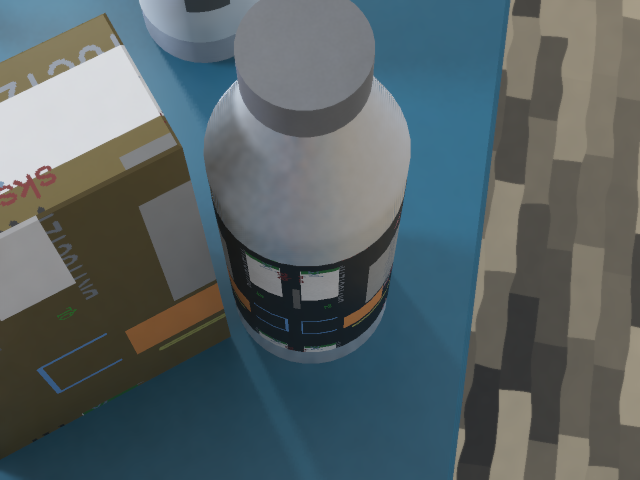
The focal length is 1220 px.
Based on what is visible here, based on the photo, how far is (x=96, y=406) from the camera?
397 millimetres

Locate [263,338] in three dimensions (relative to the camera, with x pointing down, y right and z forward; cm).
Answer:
(3.2, -1.8, 39.4)

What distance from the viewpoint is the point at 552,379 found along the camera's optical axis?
1.26 m

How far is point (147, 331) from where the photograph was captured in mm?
359

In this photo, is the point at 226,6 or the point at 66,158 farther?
the point at 226,6

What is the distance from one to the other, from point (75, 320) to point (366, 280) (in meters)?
0.08

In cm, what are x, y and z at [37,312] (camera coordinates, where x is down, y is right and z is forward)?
(1.8, -7.0, 30.4)

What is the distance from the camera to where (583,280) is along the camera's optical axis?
1302 millimetres

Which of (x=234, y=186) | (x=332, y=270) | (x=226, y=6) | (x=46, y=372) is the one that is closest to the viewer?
(x=234, y=186)

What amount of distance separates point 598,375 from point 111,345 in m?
0.98

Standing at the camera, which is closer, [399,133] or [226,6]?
[399,133]

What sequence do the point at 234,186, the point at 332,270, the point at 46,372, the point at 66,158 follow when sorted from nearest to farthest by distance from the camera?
the point at 66,158, the point at 234,186, the point at 332,270, the point at 46,372

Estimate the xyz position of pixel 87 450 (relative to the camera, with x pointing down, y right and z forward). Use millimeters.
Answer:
(68, -75, 395)

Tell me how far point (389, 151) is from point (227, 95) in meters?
0.04

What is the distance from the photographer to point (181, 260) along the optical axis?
1.063 feet

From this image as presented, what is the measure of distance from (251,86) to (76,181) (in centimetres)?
4.3

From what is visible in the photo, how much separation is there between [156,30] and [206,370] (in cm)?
12.4

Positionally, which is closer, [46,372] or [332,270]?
[332,270]

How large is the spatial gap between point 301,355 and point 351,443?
0.108 feet

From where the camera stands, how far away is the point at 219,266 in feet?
1.37

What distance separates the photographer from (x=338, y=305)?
1.143ft

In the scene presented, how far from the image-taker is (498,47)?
0.45m

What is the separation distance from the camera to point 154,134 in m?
0.27
